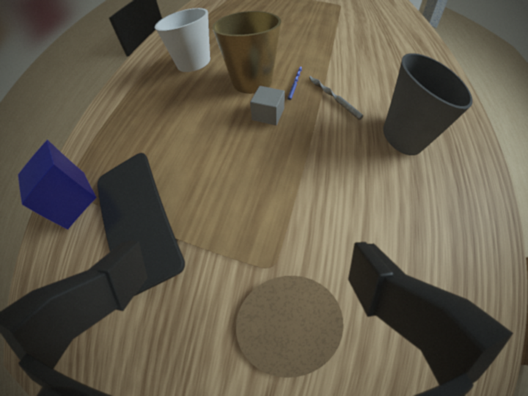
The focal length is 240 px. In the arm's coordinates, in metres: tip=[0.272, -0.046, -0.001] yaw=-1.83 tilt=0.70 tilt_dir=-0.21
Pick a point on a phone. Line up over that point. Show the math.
Phone: pixel (139, 218)
Going straight down, the gripper lands at: (257, 280)
Error right in the image ≈ -0.120 m
Error up in the image ≈ 0.054 m
Image right, in the arm's axes = (cos(yaw), sin(yaw)) = (cos(-1.83), sin(-1.83)) = (-0.256, -0.967)
Image up, in the arm's axes = (-sin(yaw), cos(yaw)) = (0.967, -0.256)
Move = error right × image right + error up × image up = -0.120 × (-0.256, -0.967) + 0.054 × (0.967, -0.256) = (0.083, 0.102) m
Target = tip + move = (0.272, -0.046) + (0.083, 0.102) = (0.355, 0.056) m
Distance to move = √(0.083² + 0.102²) = 0.132 m
Lined up already (within 0.02 m)? 0.132 ≥ 0.02, so no
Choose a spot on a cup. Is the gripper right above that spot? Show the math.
Cup: pixel (420, 106)
Going straight down, the gripper lands at: (257, 280)
Error right in the image ≈ 0.157 m
Error up in the image ≈ 0.134 m
Image right, in the arm's axes = (cos(yaw), sin(yaw)) = (cos(-1.83), sin(-1.83)) = (-0.256, -0.967)
Image up, in the arm's axes = (-sin(yaw), cos(yaw)) = (0.967, -0.256)
Move = error right × image right + error up × image up = 0.157 × (-0.256, -0.967) + 0.134 × (0.967, -0.256) = (0.089, -0.186) m
Target = tip + move = (0.272, -0.046) + (0.089, -0.186) = (0.361, -0.232) m
Distance to move = √(0.089² + (-0.186)²) = 0.206 m
Lined up (within 0.02 m)? 0.206 ≥ 0.02, so no
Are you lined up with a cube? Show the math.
Cube: pixel (267, 105)
Going straight down, the gripper lands at: (257, 280)
Error right in the image ≈ 0.012 m
Error up in the image ≈ 0.174 m
Image right, in the arm's axes = (cos(yaw), sin(yaw)) = (cos(-1.83), sin(-1.83)) = (-0.256, -0.967)
Image up, in the arm's axes = (-sin(yaw), cos(yaw)) = (0.967, -0.256)
Move = error right × image right + error up × image up = 0.012 × (-0.256, -0.967) + 0.174 × (0.967, -0.256) = (0.165, -0.056) m
Target = tip + move = (0.272, -0.046) + (0.165, -0.056) = (0.437, -0.102) m
Distance to move = √(0.165² + (-0.056)²) = 0.174 m
Lined up (within 0.02 m)? 0.174 ≥ 0.02, so no
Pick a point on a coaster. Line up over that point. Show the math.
Coaster: pixel (290, 326)
Going straight down, the gripper lands at: (257, 280)
Error right in the image ≈ 0.028 m
Error up in the image ≈ -0.041 m
Image right, in the arm's axes = (cos(yaw), sin(yaw)) = (cos(-1.83), sin(-1.83)) = (-0.256, -0.967)
Image up, in the arm's axes = (-sin(yaw), cos(yaw)) = (0.967, -0.256)
Move = error right × image right + error up × image up = 0.028 × (-0.256, -0.967) + (-0.041) × (0.967, -0.256) = (-0.047, -0.017) m
Target = tip + move = (0.272, -0.046) + (-0.047, -0.017) = (0.225, -0.063) m
Distance to move = √((-0.047)² + (-0.017)²) = 0.050 m
Lined up already (within 0.02 m)? 0.050 ≥ 0.02, so no
